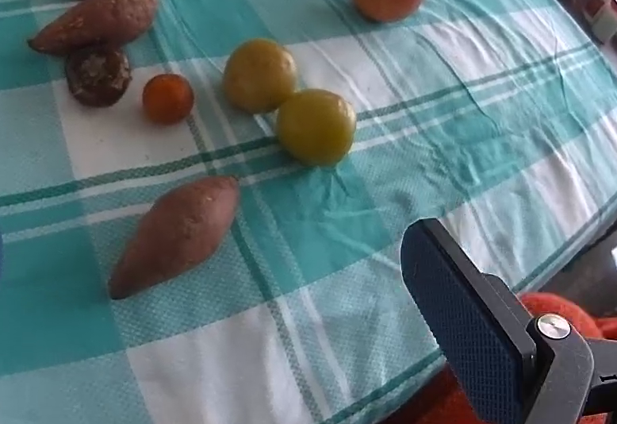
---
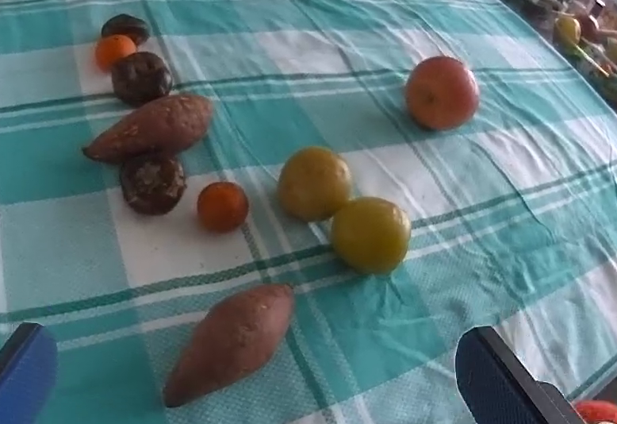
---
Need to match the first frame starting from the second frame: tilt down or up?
down
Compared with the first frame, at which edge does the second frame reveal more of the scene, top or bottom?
top
